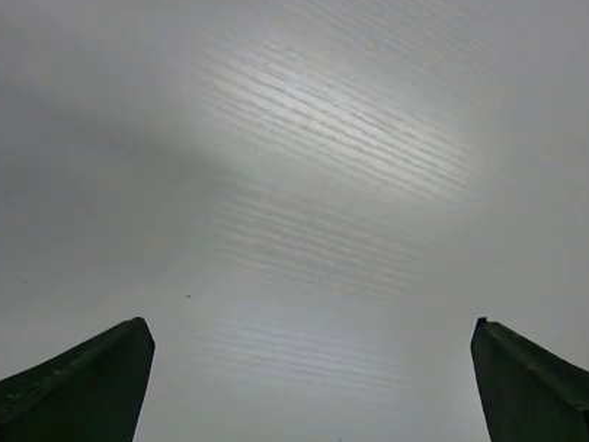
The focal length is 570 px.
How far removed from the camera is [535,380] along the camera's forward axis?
3.91 inches

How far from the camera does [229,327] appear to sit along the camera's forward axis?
28.5 centimetres

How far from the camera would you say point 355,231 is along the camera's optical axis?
0.952ft

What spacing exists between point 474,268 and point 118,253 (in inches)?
7.53

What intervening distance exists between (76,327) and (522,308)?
25.1cm

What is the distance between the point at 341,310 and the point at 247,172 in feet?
0.297

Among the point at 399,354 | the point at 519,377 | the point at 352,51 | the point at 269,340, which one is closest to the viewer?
the point at 519,377

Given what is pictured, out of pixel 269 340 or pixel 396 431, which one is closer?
pixel 269 340

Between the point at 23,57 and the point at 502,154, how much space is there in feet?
0.751

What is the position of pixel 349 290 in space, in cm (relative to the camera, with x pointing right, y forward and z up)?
(2.9, 29.9, -3.7)

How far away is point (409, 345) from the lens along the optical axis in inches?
12.61

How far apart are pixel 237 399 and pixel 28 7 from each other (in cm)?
20.0

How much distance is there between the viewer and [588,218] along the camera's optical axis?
13.12 inches

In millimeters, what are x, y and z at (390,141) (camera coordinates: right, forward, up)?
(48, 282, 39)

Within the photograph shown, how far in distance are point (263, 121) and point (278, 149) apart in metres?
0.014

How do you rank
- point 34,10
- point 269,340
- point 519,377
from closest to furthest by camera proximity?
point 519,377 → point 34,10 → point 269,340

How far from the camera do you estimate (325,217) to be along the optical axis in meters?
0.283

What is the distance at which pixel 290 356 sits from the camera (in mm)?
300

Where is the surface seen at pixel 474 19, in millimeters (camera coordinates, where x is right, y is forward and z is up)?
(88, 277, 98)

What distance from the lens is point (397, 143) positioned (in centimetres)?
28.3

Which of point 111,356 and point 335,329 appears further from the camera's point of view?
point 335,329

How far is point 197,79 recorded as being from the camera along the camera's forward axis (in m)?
0.249

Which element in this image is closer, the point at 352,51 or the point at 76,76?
the point at 76,76
